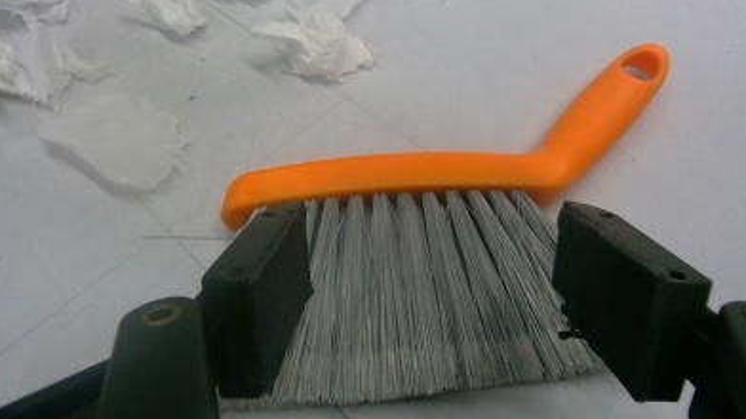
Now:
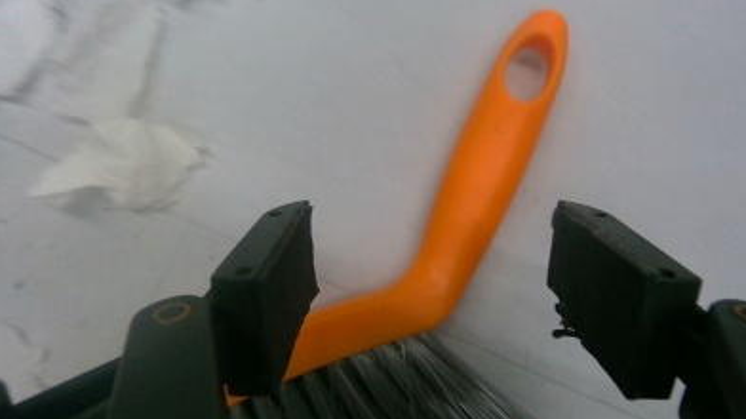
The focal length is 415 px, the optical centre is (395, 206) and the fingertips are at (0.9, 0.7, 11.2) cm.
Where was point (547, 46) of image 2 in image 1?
[653, 60]
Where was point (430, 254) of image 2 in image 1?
[553, 147]
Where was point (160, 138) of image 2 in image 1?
[351, 40]
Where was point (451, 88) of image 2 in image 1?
[573, 77]
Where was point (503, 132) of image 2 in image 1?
[618, 90]
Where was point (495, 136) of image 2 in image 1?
[612, 91]
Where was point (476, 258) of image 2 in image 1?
[586, 166]
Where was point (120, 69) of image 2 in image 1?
[332, 6]
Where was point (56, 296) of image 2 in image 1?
[217, 112]
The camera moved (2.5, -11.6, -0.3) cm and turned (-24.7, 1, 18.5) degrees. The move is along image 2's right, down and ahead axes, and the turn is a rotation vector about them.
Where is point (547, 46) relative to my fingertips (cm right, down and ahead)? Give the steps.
Match in image 1: (653, 60)
Lens distortion: small
Without the rotation = (653, 60) rotated by (24.7, -1, -18.5) degrees = (621, -306)
Shift in y = -306 − 46 = -352 px
Pixels from centre = -306 − 206 = -512 px
Depth = (focal length × move down − pixels from centre × move ahead) / shift = (415 × (-11.6) − (-512) × (-0.3)) / (-352) = (-4814 − 153.6) / (-352) = -4967.6 / (-352) = 14.1 cm
Right of the camera = (x − centre x) × depth / focal length = (547 − 395) × 14.1 / 415 = 5.2 cm
Down from the camera = (y − centre y) × depth / focal length = (46 − 206) × 14.1 / 415 = -5.4 cm
From the fingertips = (right, down, depth) − fingertips = (5.2, -5.4, 14.1) − (0.9, 0.7, 11.2) = (4.3, -6.1, 2.9) cm
Between the fingers? no
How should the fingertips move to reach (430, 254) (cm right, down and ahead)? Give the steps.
Match in image 1: (553, 147)
Lens distortion: small
Without the rotation = (553, 147) rotated by (24.7, -1, -18.5) degrees = (512, -118)
Shift in y = -118 − 254 = -372 px
Pixels from centre = -118 − 206 = -324 px
Depth = (focal length × move down − pixels from centre × move ahead) / shift = (415 × (-11.6) − (-324) × (-0.3)) / (-372) = (-4814 − 97.2) / (-372) = -4911.2 / (-372) = 13.2 cm
Right of the camera = (x − centre x) × depth / focal length = (430 − 395) × 13.2 / 415 = 1.1 cm
Down from the camera = (y − centre y) × depth / focal length = (254 − 206) × 13.2 / 415 = 1.5 cm
From the fingertips = (right, down, depth) − fingertips = (1.1, 1.5, 13.2) − (0.9, 0.7, 11.2) = (0.2, 0.8, 2.0) cm
Between the fingers? no
